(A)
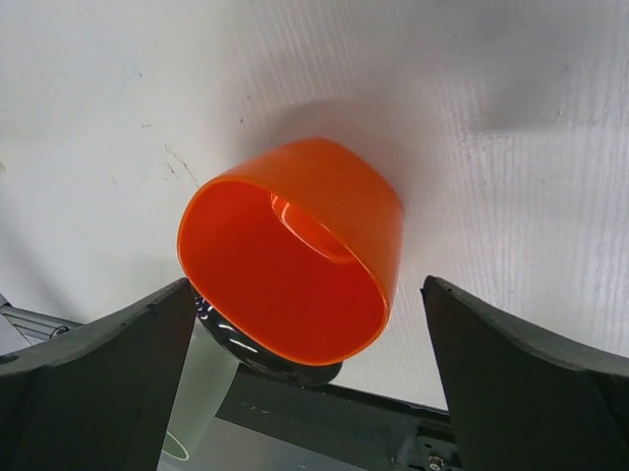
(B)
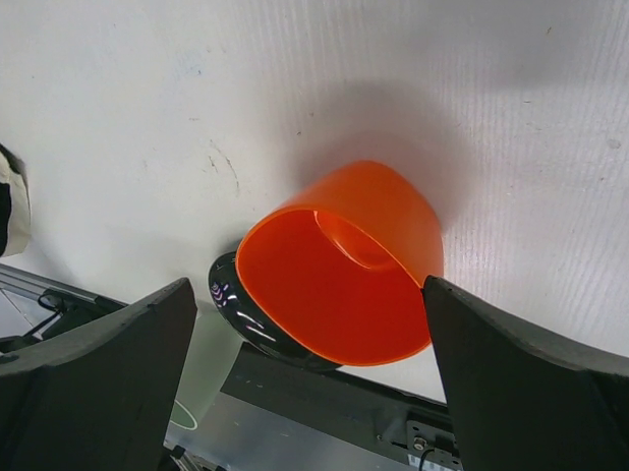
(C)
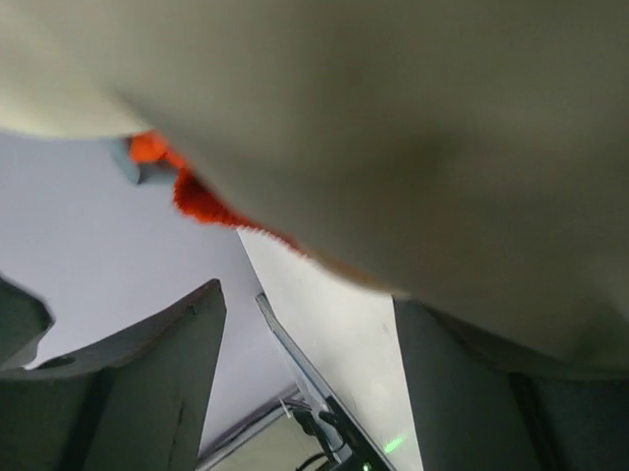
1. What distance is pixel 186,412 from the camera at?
10.3cm.
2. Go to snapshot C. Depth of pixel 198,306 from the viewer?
11.5cm.
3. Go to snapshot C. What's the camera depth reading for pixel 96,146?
44.2cm.
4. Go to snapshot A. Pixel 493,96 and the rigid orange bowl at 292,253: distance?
15.0cm.
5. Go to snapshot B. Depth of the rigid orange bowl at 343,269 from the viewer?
28.7cm.
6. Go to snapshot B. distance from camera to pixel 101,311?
58.4cm.
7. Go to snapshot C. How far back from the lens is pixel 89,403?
5.9cm.
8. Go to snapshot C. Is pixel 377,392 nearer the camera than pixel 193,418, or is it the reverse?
Pixel 193,418.
